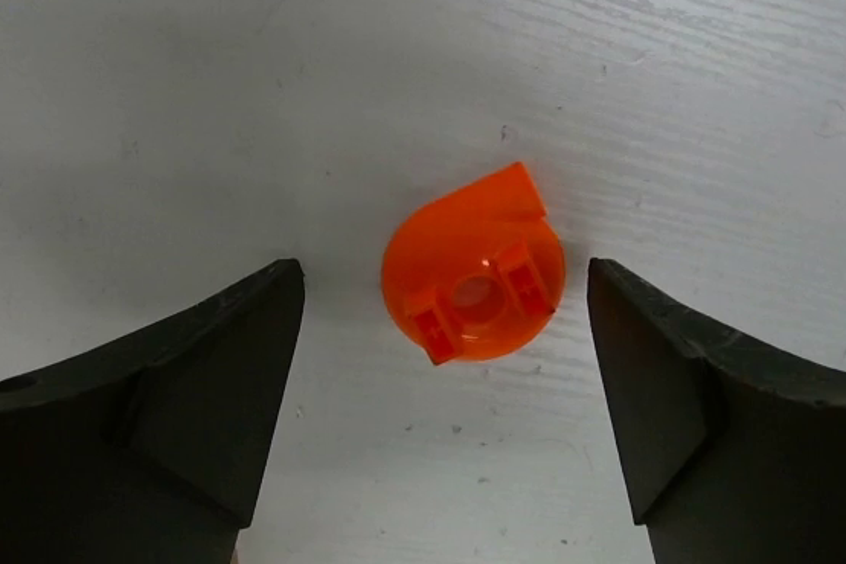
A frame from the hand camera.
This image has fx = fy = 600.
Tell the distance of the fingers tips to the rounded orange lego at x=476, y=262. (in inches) 0.5 inches
